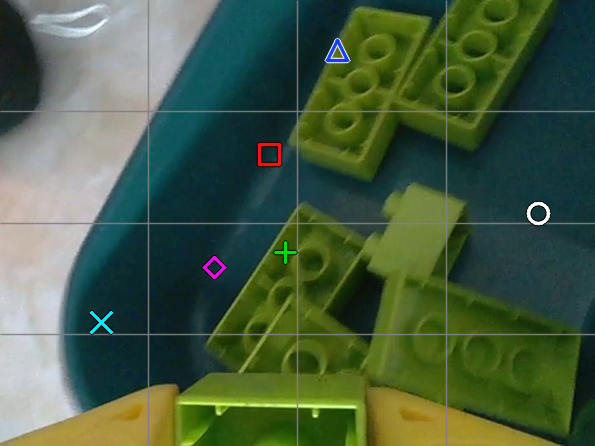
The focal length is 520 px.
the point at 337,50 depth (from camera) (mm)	208
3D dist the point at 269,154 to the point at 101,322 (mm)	99
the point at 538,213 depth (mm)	186
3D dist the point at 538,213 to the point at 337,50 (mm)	98
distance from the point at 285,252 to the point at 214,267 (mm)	40
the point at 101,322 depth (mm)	172
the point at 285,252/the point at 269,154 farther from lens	point at 269,154
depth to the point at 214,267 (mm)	218
